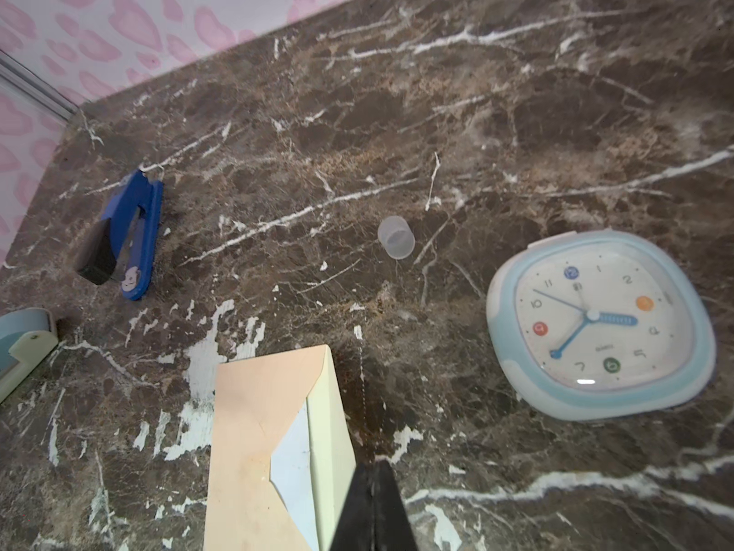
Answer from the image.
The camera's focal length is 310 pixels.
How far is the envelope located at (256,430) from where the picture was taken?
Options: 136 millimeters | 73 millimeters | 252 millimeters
252 millimeters
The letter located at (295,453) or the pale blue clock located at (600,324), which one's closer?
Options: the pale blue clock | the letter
the pale blue clock
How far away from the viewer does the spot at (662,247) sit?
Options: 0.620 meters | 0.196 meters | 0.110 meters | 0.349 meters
0.196 meters
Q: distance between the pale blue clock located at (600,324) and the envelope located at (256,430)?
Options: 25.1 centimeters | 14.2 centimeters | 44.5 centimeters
25.1 centimeters
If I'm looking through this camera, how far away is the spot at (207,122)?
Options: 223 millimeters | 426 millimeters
426 millimeters
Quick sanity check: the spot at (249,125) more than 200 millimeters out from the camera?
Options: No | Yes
Yes
